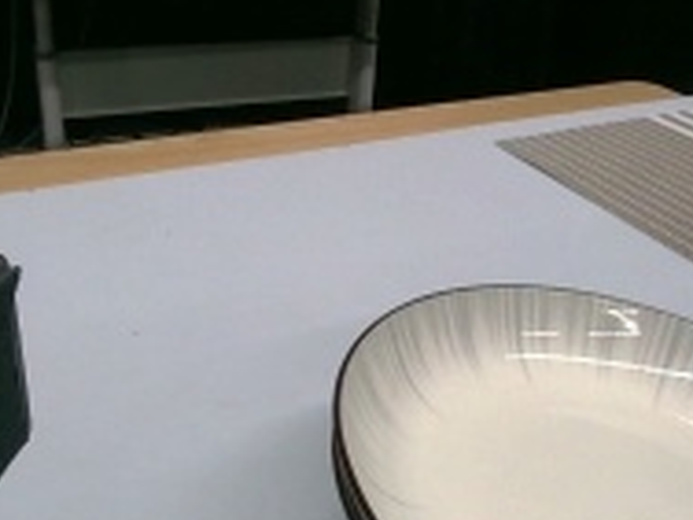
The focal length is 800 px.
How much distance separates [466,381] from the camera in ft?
0.915

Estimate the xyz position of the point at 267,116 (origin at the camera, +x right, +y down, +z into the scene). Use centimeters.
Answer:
(-18.9, -34.2, 190.3)

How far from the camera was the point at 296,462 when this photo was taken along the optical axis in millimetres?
280

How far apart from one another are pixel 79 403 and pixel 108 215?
151 millimetres

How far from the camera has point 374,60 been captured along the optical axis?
1.923m

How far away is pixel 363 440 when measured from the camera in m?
0.227

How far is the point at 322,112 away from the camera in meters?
1.966

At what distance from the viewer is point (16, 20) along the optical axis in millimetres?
1615

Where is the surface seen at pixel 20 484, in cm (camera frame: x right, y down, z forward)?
(-10.7, 7.4, 26.1)

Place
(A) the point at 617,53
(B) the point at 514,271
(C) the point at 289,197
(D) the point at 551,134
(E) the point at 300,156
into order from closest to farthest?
(B) the point at 514,271
(C) the point at 289,197
(E) the point at 300,156
(D) the point at 551,134
(A) the point at 617,53

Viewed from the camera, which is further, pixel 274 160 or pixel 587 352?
pixel 274 160

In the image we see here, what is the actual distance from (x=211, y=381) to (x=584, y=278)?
0.650 ft

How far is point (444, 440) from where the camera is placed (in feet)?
0.857

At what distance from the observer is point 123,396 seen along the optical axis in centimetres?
30.3

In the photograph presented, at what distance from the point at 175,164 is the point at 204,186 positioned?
2.43 inches

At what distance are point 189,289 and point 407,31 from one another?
5.739 ft

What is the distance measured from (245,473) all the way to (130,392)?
0.200 ft

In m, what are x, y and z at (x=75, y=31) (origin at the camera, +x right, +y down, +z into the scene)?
(-0.563, -0.475, 1.645)

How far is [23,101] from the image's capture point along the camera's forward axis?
5.554 ft

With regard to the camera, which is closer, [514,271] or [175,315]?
[175,315]

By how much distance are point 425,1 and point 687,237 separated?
166.8cm

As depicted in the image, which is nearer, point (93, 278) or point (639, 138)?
point (93, 278)

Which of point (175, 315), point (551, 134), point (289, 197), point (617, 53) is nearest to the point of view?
point (175, 315)
